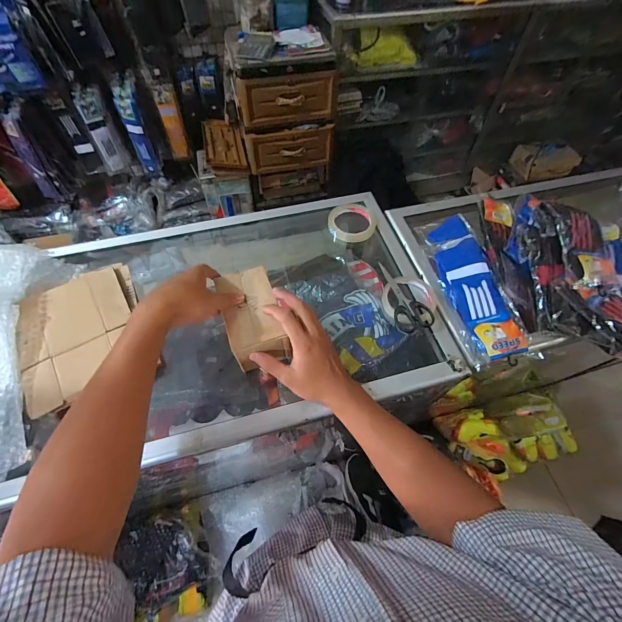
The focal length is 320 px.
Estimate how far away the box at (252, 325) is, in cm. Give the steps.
Endpoints: (225, 274), (255, 369)
Real size ≈ 15.1 cm
Size in pixels = √((255 - 225)² + (369 - 274)²) = 100 px
Distance = focal length × real size / size in pixels = 320 × 15.1 / 100 = 48.3 cm
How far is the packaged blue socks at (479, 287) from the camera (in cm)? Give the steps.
Endpoints: (437, 222), (507, 357)
Real size ≈ 28.3 cm
Size in pixels = √((507 - 437)² + (357 - 222)²) = 152 px
Distance = focal length × real size / size in pixels = 320 × 28.3 / 152 = 59.6 cm
